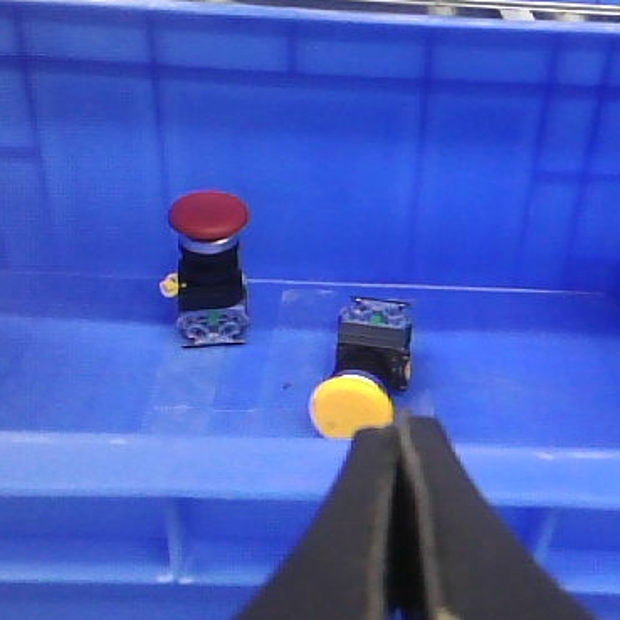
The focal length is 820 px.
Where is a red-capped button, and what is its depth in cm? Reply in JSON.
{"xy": [204, 214], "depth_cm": 38.8}
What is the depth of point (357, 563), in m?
0.08
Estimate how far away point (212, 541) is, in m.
0.15
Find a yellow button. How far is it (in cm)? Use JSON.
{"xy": [348, 404], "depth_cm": 35.1}
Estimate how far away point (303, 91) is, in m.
0.41
